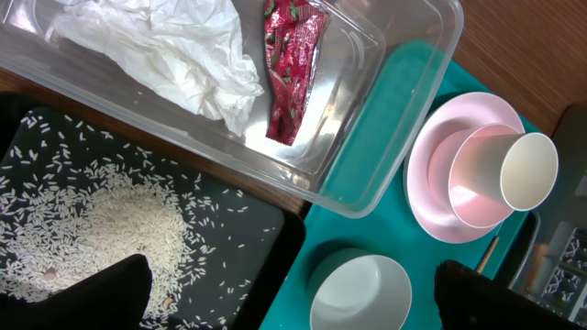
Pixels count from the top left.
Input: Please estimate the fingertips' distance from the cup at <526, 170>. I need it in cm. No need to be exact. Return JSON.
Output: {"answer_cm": 31}
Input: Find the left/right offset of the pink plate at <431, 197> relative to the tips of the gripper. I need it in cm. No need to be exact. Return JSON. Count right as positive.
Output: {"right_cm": 17}
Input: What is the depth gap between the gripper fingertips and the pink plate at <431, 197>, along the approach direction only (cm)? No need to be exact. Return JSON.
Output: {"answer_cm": 24}
